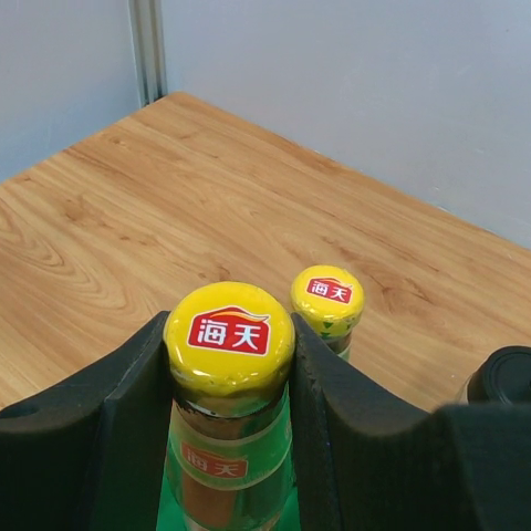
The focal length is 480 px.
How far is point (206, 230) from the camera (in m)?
0.509
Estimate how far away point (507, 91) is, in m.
0.440
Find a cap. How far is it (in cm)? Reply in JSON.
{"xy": [326, 295], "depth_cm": 20.5}
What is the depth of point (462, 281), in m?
0.475
